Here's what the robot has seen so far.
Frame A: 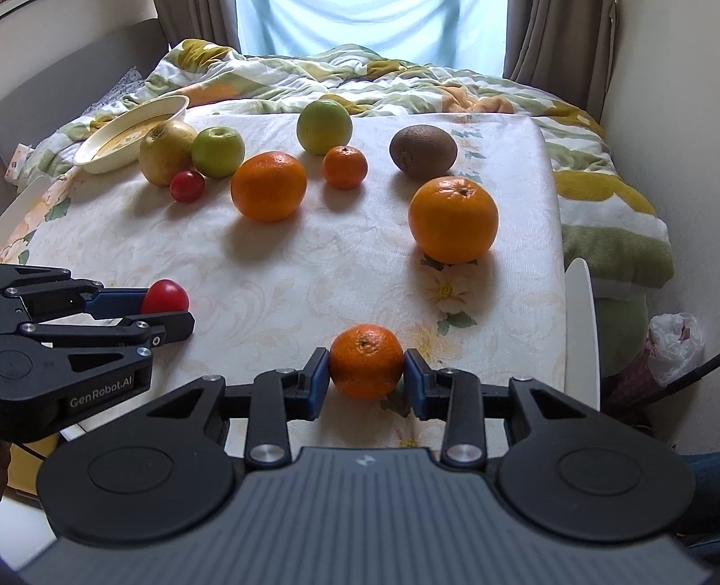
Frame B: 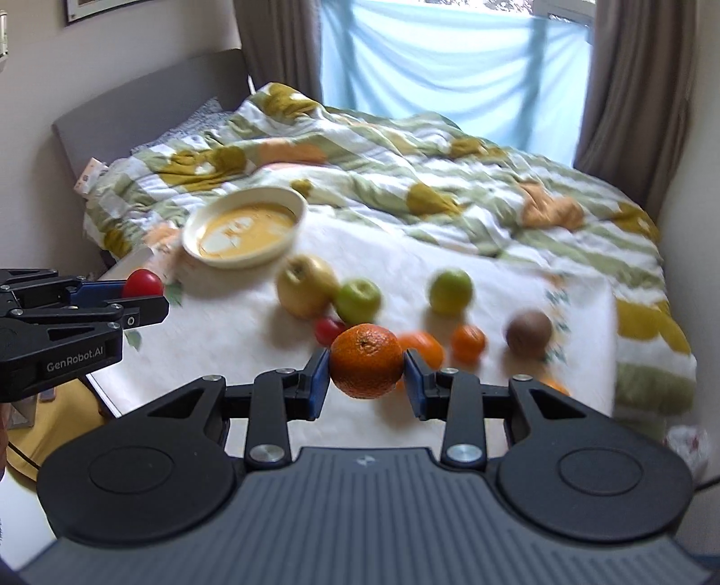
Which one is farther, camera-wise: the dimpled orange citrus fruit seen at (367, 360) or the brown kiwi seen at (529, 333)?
The brown kiwi
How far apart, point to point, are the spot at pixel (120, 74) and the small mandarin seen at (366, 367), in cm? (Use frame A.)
About 172.6 centimetres
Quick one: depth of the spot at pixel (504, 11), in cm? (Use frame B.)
About 96.9 centimetres
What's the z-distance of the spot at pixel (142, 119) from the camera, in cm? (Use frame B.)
About 106.2 centimetres
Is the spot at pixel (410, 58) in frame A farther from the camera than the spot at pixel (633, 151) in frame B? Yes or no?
Yes
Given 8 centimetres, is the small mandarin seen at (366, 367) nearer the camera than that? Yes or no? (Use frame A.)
No
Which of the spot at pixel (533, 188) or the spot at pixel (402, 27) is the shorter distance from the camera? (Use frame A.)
The spot at pixel (533, 188)
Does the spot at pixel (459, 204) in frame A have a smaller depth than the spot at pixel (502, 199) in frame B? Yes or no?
Yes
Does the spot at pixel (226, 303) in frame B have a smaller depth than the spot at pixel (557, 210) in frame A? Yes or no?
No
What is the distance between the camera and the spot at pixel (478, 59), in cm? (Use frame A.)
About 118.4 centimetres
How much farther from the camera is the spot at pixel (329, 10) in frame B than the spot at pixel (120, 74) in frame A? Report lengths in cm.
24.4 centimetres
